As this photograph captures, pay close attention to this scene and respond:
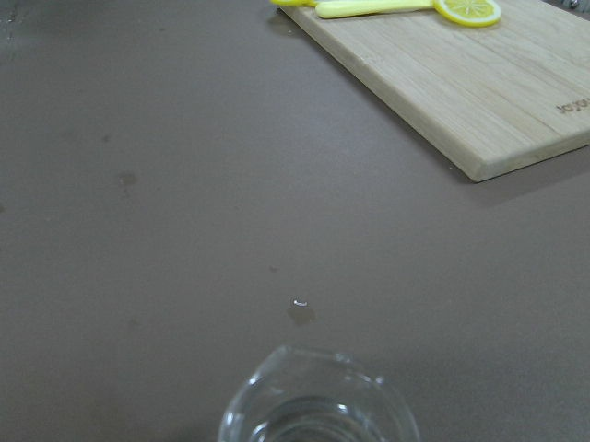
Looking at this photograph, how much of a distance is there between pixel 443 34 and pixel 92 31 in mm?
345

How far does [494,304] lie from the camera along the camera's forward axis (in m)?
0.21

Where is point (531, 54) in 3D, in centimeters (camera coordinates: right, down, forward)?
(19.4, -13.6, 35.1)

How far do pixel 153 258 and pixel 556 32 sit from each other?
0.39 metres

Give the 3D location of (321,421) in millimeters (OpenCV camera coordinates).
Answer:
(9, 75, 159)

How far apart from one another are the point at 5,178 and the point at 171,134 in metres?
0.11

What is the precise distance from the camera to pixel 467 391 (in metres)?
0.18

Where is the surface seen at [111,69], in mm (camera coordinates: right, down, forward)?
(-164, -133, 377)

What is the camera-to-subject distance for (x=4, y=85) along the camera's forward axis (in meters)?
0.36

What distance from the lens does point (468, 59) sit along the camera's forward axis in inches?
13.62

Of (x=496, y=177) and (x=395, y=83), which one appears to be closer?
(x=496, y=177)

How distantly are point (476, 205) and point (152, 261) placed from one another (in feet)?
0.61

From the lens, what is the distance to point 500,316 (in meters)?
0.20

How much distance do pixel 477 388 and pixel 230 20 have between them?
0.42m

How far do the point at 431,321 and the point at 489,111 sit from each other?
0.17 m

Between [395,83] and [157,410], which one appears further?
[395,83]

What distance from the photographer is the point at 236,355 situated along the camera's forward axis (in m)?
0.19

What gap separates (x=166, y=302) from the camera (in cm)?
20.8

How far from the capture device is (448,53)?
35.3 centimetres

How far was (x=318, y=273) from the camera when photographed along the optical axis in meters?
0.22

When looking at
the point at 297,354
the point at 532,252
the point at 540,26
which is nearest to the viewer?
the point at 297,354

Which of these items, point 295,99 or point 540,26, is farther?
point 540,26

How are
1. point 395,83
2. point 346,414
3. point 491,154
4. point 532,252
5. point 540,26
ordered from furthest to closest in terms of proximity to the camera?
point 540,26 → point 395,83 → point 491,154 → point 532,252 → point 346,414
